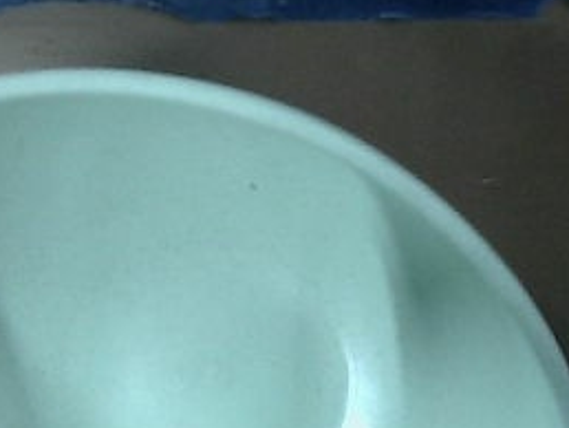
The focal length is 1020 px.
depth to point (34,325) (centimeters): 20.0
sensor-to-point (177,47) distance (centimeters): 18.4
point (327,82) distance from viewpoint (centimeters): 18.2
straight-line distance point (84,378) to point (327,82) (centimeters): 7.3
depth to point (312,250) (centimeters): 18.5
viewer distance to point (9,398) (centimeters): 20.2
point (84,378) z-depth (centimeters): 20.2
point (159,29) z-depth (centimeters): 18.4
